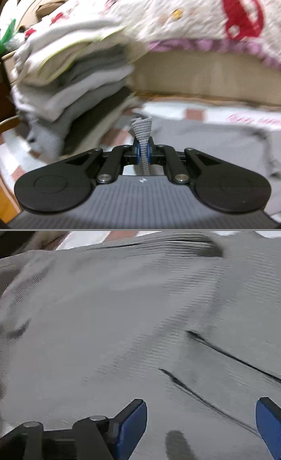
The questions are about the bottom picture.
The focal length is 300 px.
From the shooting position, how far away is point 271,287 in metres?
0.212

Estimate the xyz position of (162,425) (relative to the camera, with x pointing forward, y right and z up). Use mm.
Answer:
(203, 14, -55)

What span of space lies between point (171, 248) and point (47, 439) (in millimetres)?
266

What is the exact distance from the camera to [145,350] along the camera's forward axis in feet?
0.823

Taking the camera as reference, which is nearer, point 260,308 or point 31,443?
point 31,443

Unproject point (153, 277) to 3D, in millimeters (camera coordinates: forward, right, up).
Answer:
(305, 12, 69)

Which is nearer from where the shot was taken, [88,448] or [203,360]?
[88,448]

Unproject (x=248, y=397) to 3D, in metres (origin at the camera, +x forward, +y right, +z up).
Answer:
(0.180, 0.067, -0.033)

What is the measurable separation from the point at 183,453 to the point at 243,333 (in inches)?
3.69

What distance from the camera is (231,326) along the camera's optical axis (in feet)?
0.709

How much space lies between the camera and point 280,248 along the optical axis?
0.723ft

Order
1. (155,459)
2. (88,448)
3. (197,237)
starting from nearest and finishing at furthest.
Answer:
(88,448) → (155,459) → (197,237)

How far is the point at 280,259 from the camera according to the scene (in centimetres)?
21.5

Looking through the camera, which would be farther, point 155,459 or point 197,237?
point 197,237

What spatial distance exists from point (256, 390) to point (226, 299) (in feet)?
0.275

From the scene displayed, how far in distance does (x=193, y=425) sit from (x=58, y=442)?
12.2 centimetres

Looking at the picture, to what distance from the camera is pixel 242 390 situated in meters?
0.186

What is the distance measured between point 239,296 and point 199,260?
0.075 meters

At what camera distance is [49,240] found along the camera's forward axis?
0.568m

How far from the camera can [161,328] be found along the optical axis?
255mm

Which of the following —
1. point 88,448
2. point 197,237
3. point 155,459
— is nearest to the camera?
point 88,448

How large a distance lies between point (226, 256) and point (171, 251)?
0.261 feet

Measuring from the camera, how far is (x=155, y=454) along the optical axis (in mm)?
193
